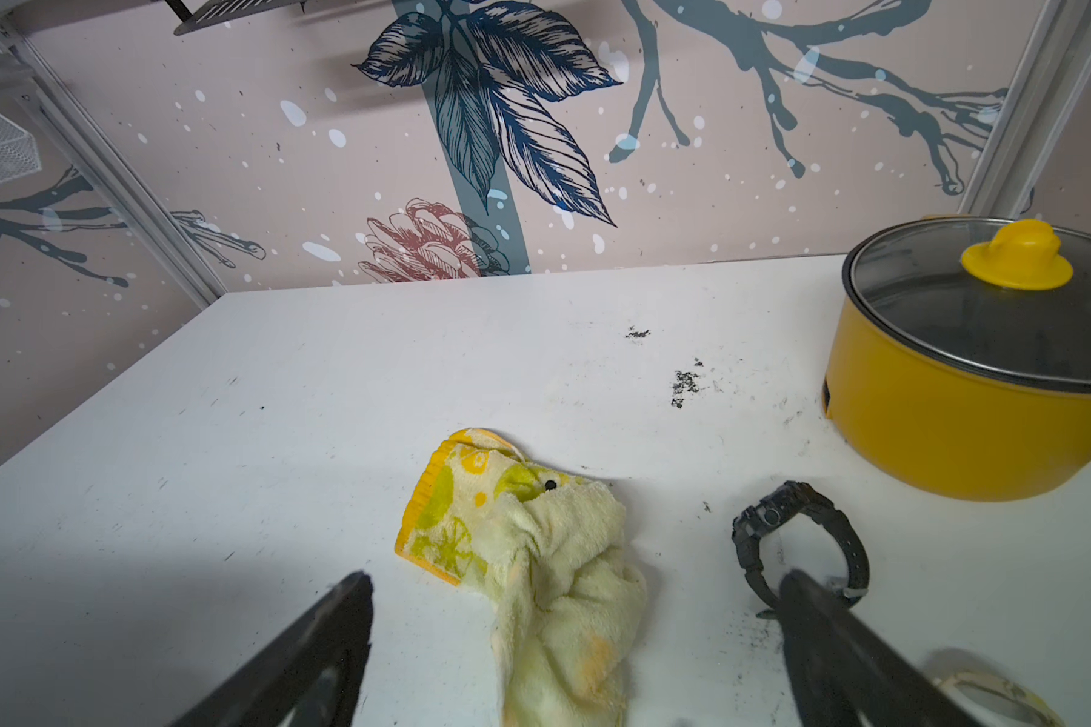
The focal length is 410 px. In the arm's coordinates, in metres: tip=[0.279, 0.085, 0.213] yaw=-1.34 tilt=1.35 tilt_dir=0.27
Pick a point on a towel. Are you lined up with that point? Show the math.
Towel: pixel (550, 553)
Going straight down, the gripper lands: below the picture
Gap right in the picture ≈ -0.044 m
Gap up in the picture ≈ 0.085 m
Picture right, in the arm's axes = (cos(yaw), sin(yaw)) = (cos(-1.34), sin(-1.34)) = (0.229, -0.973)
Picture up, in the arm's axes = (-sin(yaw), cos(yaw)) = (0.973, 0.229)
Move = gap right × picture right + gap up × picture up = -0.044 × (0.229, -0.973) + 0.085 × (0.973, 0.229) = (0.073, 0.062) m
Target = tip + move = (0.279, 0.085) + (0.073, 0.062) = (0.352, 0.147) m
Distance to move = √(0.073² + 0.062²) = 0.096 m
Lined up (within 0.02 m)? 0.096 ≥ 0.02, so no
